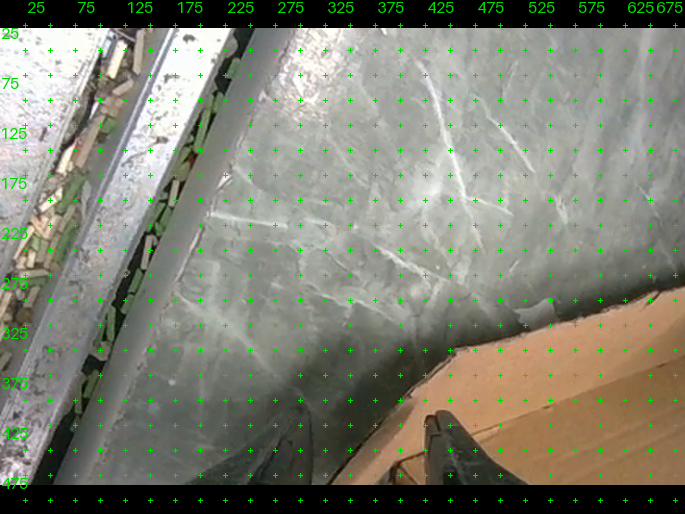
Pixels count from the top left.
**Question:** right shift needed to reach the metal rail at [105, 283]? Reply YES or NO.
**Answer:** NO

